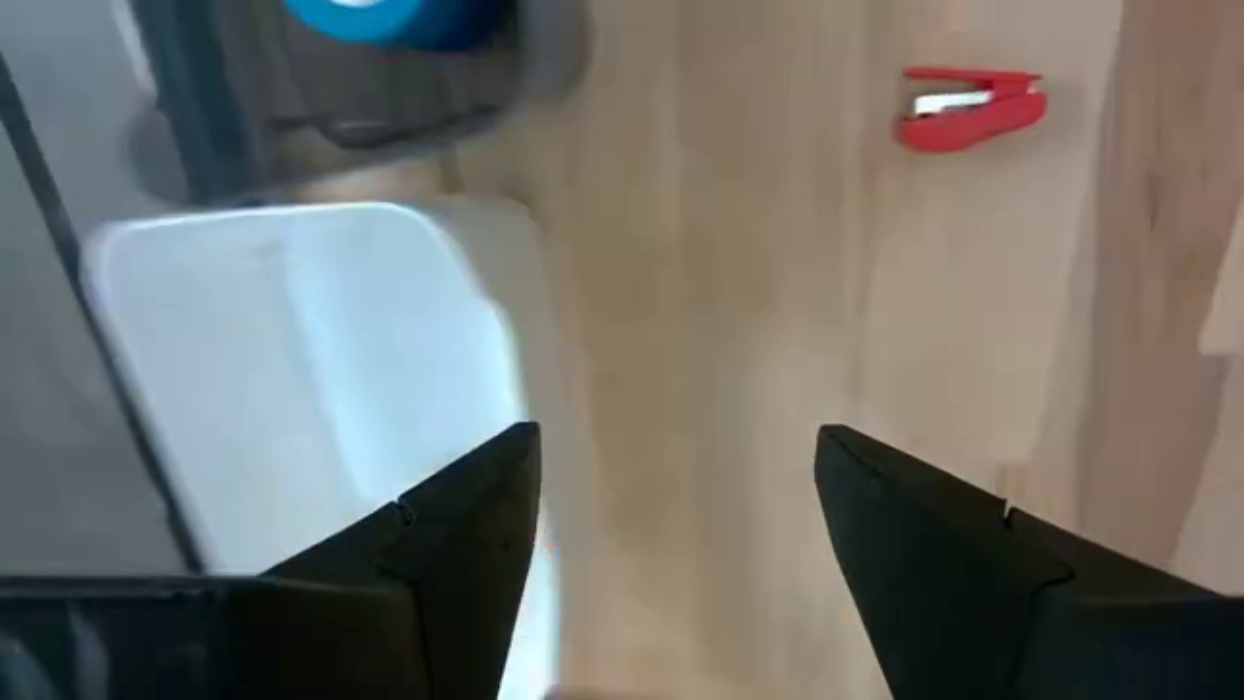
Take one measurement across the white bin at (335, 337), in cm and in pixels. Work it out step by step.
Physical size ≈ 15.4 cm
Opposite edges: (143, 412), (544, 276)
Size in the image = √((544 - 143)² + (412 - 276)²) = 423 px
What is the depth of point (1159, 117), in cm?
19.5
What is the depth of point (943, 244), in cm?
22.3
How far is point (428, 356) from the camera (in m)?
0.286
